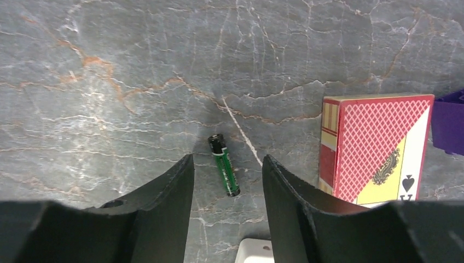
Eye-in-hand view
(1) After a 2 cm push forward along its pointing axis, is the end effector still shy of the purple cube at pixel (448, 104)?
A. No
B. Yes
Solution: B. Yes
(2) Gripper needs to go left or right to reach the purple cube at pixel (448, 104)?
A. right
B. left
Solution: A. right
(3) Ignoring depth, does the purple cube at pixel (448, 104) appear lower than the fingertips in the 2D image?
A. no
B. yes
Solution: A. no
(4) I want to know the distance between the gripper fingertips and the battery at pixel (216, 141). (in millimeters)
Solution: 14 mm
